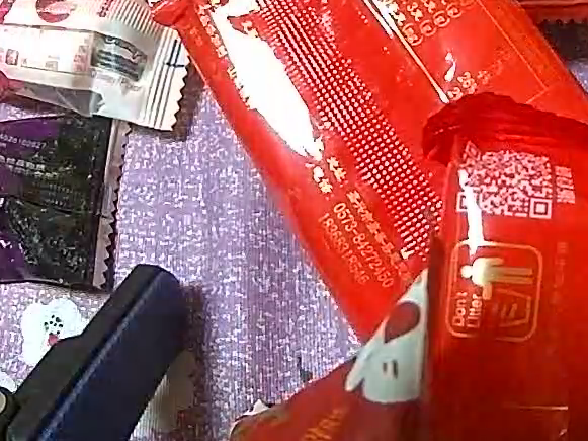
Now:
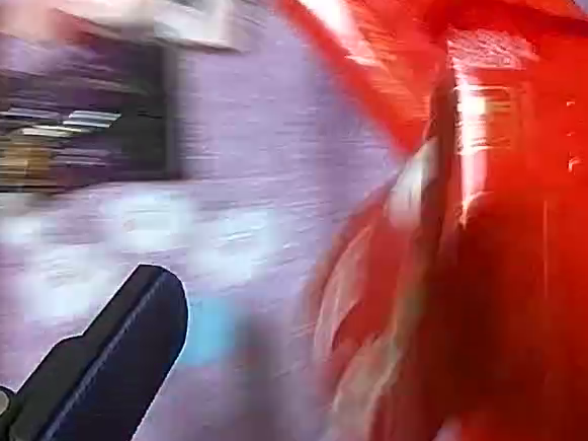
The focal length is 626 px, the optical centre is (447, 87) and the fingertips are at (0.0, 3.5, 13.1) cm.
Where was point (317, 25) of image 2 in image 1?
[259, 121]
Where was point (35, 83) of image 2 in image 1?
out of view
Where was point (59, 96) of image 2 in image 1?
out of view
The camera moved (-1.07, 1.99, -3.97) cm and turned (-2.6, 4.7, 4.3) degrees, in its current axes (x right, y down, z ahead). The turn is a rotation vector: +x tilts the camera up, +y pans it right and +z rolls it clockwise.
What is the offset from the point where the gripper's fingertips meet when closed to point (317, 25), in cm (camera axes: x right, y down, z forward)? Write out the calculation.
In image 1: (259, 121)
Lens distortion: small
Corrected for the turn = (259, 121) rotated by (2.6, -4.7, -4.3) degrees = (204, 109)
Shift in x = 204 - 317 = -113 px
Pixels from centre = 204 - 447 = -243 px
Depth = (focal length * move right - pixels from centre * move ahead) / shift = (626 * (-1.07) - (-243) * (-3.97)) / (-113) = (-669.82 - 964.71) / (-113) = -1634.53 / (-113) = 14.5 cm
Right of the camera = (x - centre x) * depth / focal length = (317 - 447) * 14.5 / 626 = -3.0 cm
Down from the camera = (y - centre y) * depth / focal length = (25 - 87) * 14.5 / 626 = -1.4 cm
From the fingertips = (right, down, depth) - fingertips = (-3.0, -1.4, 14.5) - (0.0, 3.5, 13.1) = (-3.0, -4.9, 1.4) cm
Would the fingertips close on that exact spot? no
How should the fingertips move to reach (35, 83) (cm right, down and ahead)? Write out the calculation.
In image 1: out of view, so can't triangulate
Depth by eye ≈ 14.5 cm
Right of the camera ≈ -11.3 cm
Down from the camera ≈ -0.1 cm
From the fingertips = (right, down, depth) - fingertips = (-11.3, -0.1, 14.5) - (0.0, 3.5, 13.1) = (-11.3, -3.6, 1.4) cm
Would the fingertips close on that exact spot? no
